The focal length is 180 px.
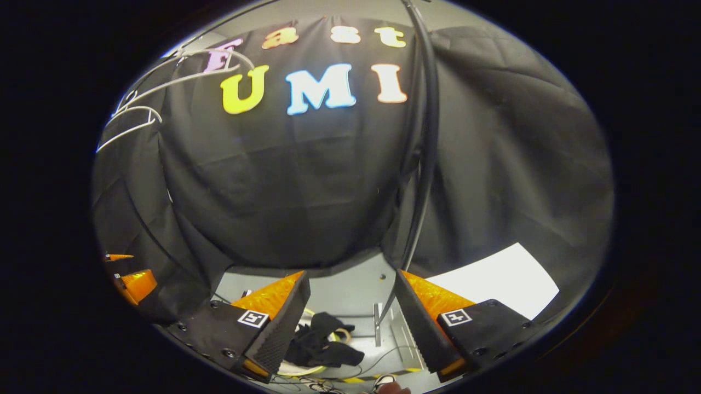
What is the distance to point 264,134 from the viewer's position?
0.756 meters

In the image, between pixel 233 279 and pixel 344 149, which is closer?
pixel 344 149

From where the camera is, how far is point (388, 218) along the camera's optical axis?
1.129 metres

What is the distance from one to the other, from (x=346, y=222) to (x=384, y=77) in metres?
0.961

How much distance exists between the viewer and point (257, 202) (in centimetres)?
87.9

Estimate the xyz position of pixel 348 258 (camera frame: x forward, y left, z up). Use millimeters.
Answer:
(1215, 28, -468)

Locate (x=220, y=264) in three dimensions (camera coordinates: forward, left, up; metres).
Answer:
(0.982, 1.004, -0.546)

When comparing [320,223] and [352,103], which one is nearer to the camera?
[352,103]

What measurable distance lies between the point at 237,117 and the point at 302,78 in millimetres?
413

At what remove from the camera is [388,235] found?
46.15 inches

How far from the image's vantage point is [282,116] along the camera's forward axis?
0.736 metres

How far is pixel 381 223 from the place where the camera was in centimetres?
114.1

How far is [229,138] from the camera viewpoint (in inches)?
28.37

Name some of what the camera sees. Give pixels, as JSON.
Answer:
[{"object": "black pole", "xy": [424, 164]}]

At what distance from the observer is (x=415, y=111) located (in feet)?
2.477

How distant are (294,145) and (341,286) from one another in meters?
1.021

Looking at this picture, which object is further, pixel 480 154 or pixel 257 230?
pixel 257 230

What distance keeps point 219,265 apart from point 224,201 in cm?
63.1
